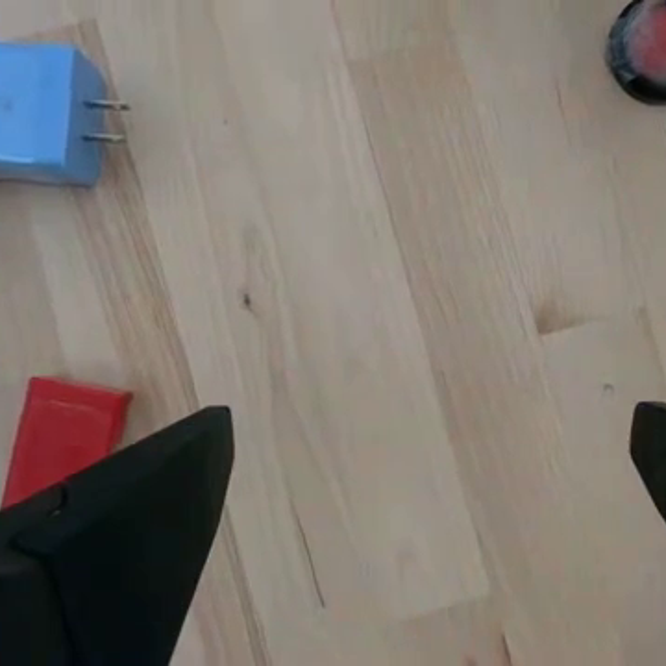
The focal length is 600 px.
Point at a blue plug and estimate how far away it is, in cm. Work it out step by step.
Location: (10, 98)
Edge pixels: (14, 179), (23, 44)
Apparent size = √((23 - 14)² + (179 - 44)²) = 135 px
Actual size ≈ 4.8 cm
Distance = focal length · actual size / apparent size = 600 · 4.8 / 135 = 21.3 cm
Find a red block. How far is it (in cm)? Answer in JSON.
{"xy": [76, 413], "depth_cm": 22.5}
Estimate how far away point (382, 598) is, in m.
0.244
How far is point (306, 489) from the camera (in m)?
0.243
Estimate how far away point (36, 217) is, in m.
0.240
